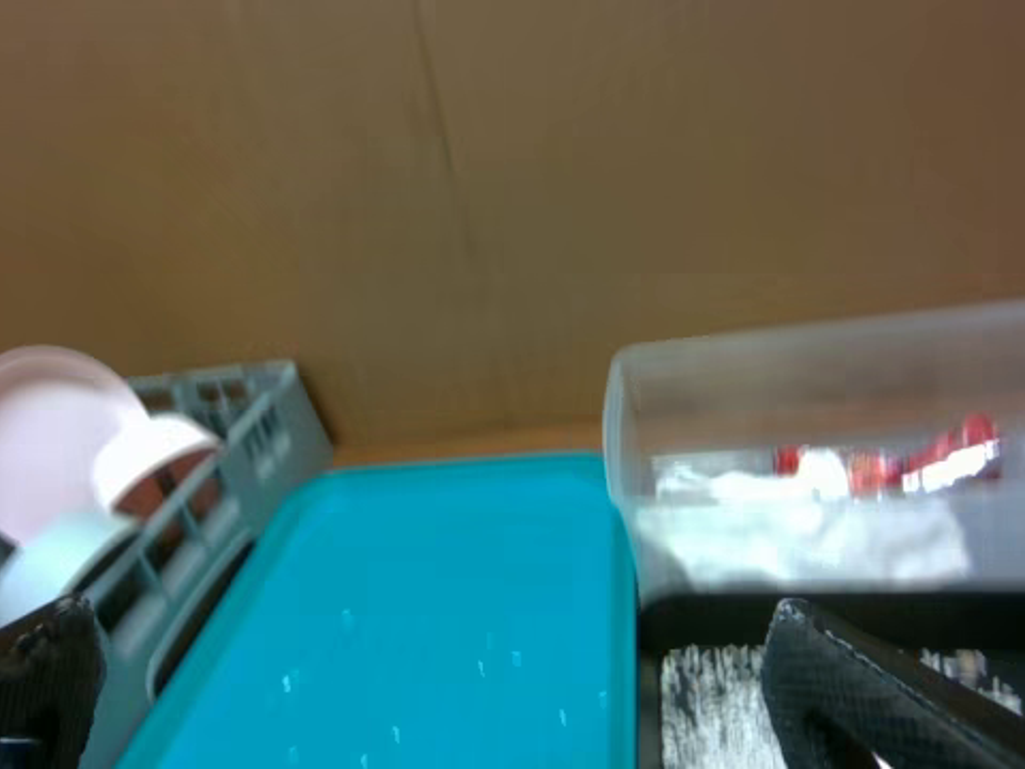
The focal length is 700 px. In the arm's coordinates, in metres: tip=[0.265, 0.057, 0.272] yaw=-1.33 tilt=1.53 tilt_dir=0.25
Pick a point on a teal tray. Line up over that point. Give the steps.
Teal tray: at (415, 641)
Where the gripper would land: below the picture
Error right in the picture ≈ -0.082 m
Error up in the picture ≈ 0.262 m
Picture right, in the arm's axes = (cos(yaw), sin(yaw)) = (cos(-1.33), sin(-1.33)) = (0.238, -0.971)
Picture up, in the arm's axes = (-sin(yaw), cos(yaw)) = (0.971, 0.238)
Move = error right * picture right + error up * picture up = -0.082 * (0.238, -0.971) + 0.262 * (0.971, 0.238) = (0.235, 0.142) m
Goal = tip + move = (0.265, 0.057) + (0.235, 0.142) = (0.500, 0.199) m
Length of the move = sqrt(0.235^2 + 0.142^2) = 0.275 m
Lined up before moving (within 0.02 m)? 0.275 >= 0.02, so no
